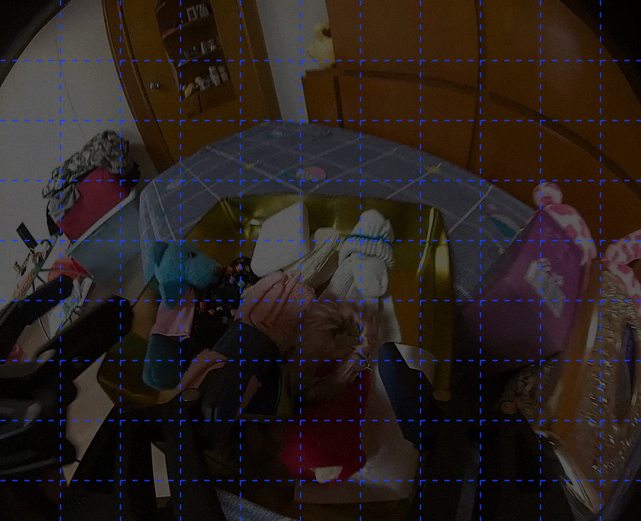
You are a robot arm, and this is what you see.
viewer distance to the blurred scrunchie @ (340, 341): 19.2 cm
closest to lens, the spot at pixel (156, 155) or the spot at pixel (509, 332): the spot at pixel (509, 332)
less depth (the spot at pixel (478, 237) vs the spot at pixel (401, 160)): the spot at pixel (478, 237)
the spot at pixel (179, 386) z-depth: 12.2 cm
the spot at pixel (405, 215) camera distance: 24.4 cm
